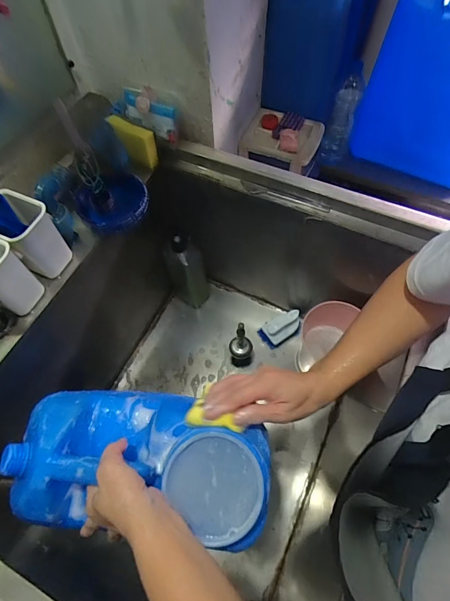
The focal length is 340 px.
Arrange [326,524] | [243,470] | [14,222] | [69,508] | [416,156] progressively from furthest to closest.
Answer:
[416,156] > [326,524] > [14,222] > [69,508] > [243,470]

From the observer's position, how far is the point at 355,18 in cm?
75.9

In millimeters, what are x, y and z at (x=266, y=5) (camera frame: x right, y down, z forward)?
(75, -536, 625)

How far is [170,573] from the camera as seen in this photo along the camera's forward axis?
0.29 metres

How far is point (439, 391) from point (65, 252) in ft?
1.69

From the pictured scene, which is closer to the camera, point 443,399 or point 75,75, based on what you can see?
point 443,399

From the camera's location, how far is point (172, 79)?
571 millimetres

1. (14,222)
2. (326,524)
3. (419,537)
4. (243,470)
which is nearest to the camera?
(419,537)

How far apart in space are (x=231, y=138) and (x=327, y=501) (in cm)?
78.4

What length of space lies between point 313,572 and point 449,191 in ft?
3.00

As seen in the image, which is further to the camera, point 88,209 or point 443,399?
point 88,209

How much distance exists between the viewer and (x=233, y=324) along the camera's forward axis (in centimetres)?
91.0

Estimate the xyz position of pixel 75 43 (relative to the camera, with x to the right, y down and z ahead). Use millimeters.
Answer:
(-247, -425, 569)

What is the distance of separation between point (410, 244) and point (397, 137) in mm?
417

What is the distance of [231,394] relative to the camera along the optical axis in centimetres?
40.9

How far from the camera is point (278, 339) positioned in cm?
85.5

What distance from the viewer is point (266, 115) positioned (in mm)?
791

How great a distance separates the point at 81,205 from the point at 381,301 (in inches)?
19.28

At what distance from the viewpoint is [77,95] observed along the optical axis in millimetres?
628

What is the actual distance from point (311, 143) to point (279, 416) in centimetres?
61.2

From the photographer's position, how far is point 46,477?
14.92 inches

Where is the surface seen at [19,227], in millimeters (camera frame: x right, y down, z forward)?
(-283, -101, 475)

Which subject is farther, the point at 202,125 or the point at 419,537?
the point at 202,125
